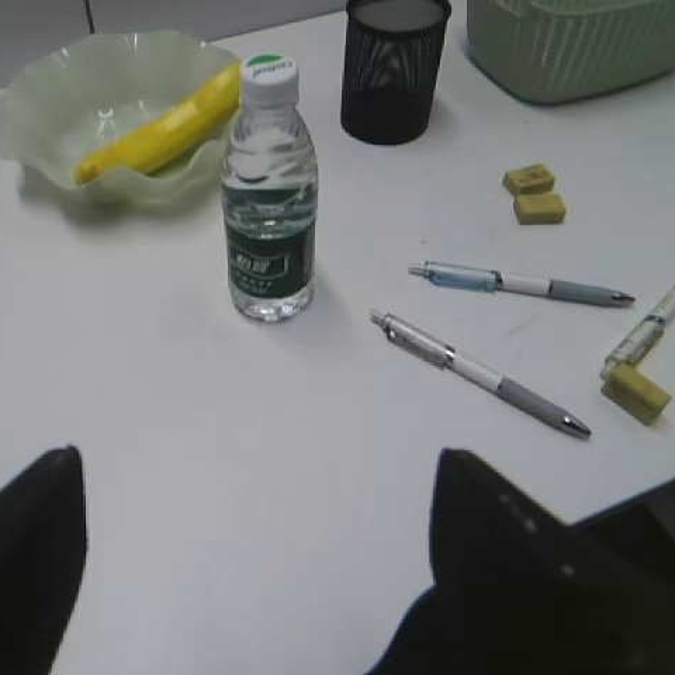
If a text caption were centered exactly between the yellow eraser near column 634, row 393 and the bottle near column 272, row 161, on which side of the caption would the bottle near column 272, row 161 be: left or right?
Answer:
left
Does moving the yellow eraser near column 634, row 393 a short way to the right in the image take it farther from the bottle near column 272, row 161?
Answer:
yes
